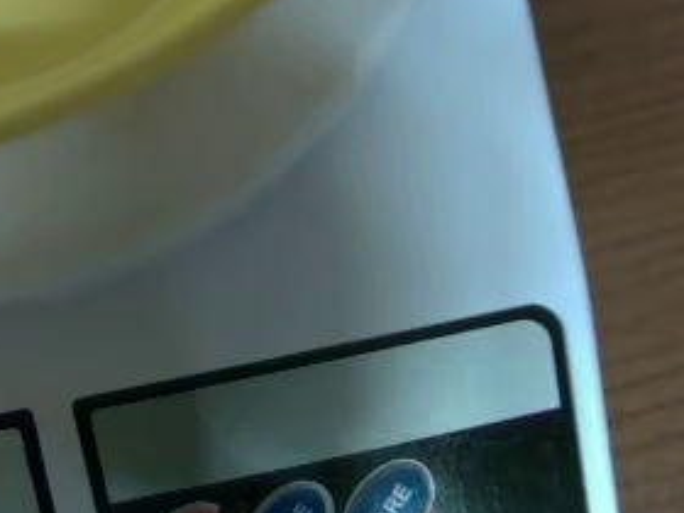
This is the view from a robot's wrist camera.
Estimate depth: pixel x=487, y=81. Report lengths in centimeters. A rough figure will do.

12 cm

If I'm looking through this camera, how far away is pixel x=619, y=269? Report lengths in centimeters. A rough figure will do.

14 cm

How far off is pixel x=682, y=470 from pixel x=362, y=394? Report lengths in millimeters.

65 mm

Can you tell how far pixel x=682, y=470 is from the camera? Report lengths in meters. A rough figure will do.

0.14 m

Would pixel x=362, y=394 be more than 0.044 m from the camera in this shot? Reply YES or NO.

YES

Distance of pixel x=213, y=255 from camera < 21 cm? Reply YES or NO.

YES

